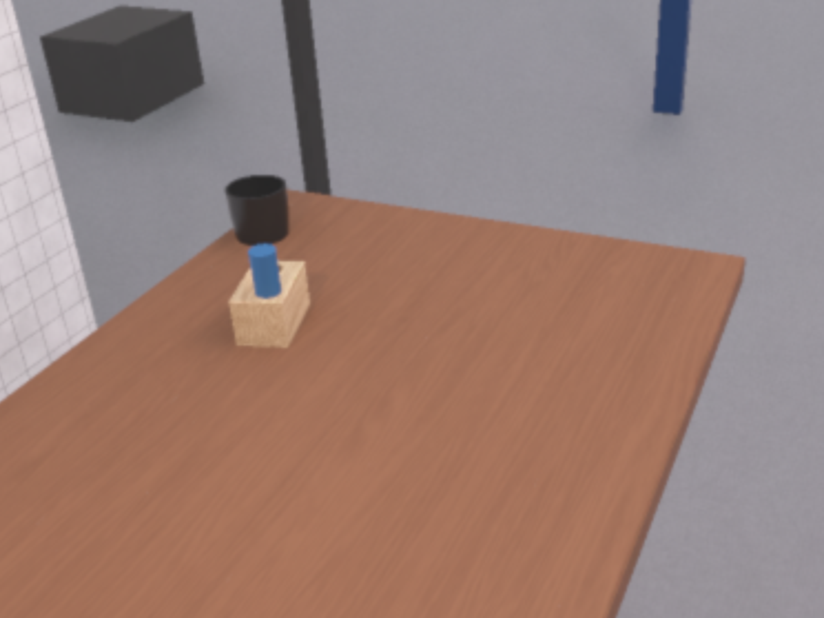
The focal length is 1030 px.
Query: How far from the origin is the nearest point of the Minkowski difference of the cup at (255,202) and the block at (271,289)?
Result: roughly 117mm
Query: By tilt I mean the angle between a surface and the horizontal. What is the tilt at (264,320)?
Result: roughly 90°
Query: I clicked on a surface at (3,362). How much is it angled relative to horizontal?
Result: roughly 90°
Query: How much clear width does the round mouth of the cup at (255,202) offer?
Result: roughly 56mm
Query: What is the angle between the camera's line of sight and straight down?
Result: roughly 60°
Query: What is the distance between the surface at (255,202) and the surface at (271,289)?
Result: roughly 194mm
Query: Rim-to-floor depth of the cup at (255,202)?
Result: roughly 47mm
